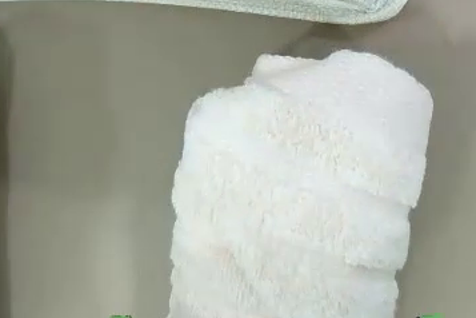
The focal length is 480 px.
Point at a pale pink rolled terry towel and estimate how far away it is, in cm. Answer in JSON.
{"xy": [299, 262], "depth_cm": 13.1}
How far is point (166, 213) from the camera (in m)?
0.201
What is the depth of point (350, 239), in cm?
13.1
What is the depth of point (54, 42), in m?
0.195
